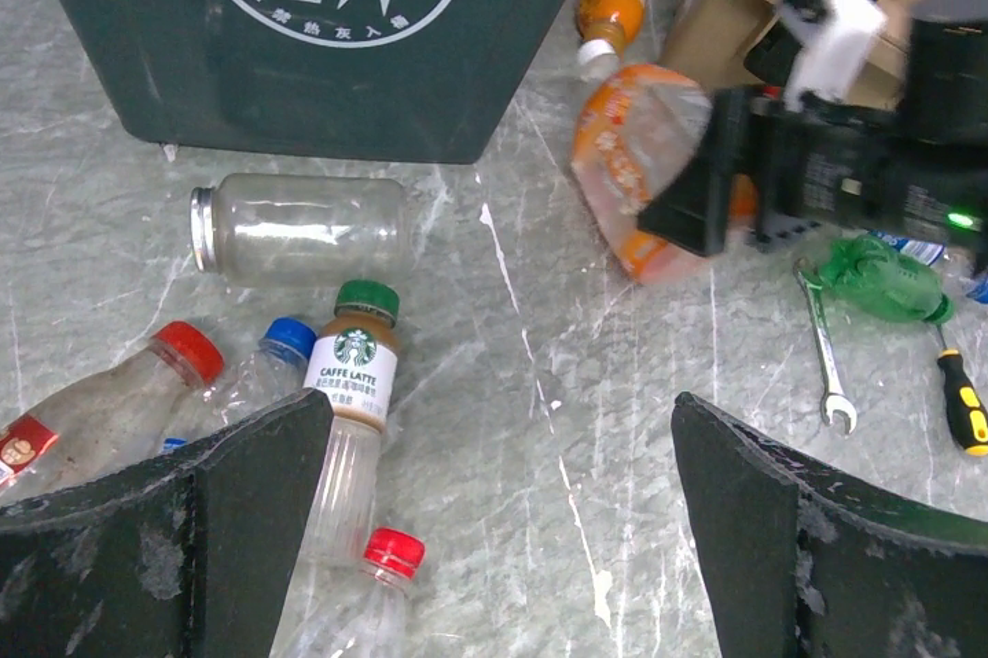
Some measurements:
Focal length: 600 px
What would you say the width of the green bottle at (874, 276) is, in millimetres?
60mm
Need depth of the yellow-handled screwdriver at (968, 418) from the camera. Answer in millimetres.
541mm
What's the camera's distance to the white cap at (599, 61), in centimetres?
59cm
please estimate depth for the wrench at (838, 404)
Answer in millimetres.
520mm
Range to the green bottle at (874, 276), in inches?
21in
